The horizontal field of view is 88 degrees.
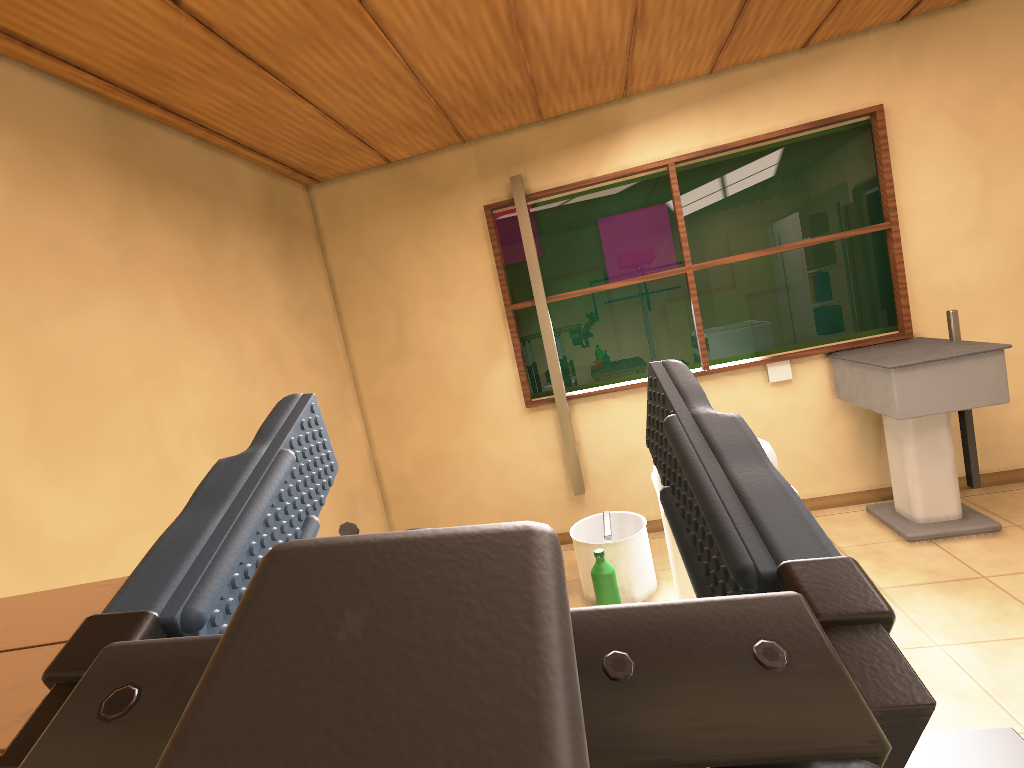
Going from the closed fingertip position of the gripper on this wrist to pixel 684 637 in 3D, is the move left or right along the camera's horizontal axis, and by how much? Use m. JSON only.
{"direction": "right", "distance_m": 0.029}

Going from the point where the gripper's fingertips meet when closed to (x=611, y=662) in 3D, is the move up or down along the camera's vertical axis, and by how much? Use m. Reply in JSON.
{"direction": "down", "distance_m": 0.023}

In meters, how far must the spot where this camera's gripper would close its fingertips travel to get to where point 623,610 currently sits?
0.093

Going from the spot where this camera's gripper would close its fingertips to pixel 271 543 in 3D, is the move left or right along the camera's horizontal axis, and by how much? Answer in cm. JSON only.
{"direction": "left", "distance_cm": 4.7}

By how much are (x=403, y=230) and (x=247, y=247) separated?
1005mm

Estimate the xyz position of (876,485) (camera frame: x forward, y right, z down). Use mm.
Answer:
(3244, 2230, 621)

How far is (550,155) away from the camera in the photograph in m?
3.267

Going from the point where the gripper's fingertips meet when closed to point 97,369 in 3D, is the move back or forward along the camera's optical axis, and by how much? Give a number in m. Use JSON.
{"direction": "forward", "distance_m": 1.673}

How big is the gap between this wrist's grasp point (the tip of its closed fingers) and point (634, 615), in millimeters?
94

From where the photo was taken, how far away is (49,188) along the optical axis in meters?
1.785

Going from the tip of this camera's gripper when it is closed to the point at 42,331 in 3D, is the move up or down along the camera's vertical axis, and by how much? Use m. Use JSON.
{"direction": "up", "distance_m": 0.176}

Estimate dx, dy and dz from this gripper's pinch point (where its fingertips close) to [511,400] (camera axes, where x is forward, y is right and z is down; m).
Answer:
(3.357, 0.005, 0.099)

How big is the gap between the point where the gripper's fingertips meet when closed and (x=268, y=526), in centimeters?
6.5

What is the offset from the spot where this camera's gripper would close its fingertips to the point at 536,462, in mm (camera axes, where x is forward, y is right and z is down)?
(3389, 172, 515)

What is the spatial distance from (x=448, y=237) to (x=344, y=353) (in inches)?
41.55

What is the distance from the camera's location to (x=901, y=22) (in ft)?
9.511

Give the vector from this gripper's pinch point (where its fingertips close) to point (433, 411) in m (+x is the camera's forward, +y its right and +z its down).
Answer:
(3.449, -0.526, 0.177)

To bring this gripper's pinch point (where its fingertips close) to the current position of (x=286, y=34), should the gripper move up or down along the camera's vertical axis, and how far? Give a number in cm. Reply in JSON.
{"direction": "up", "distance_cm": 127.3}

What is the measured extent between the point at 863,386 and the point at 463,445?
2.372m

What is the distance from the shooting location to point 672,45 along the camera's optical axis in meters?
2.636
